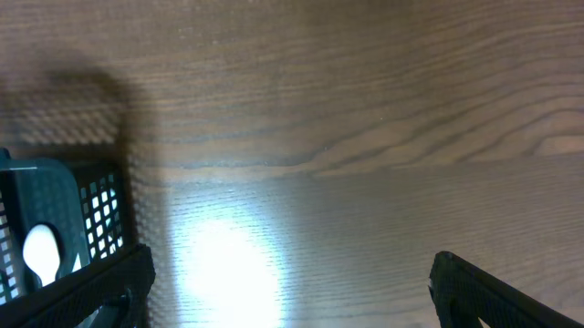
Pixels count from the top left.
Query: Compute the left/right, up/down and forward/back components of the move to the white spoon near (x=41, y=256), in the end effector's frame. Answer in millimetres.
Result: 248 left, then 135 down, then 153 forward
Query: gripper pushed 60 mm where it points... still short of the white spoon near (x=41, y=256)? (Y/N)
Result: Y
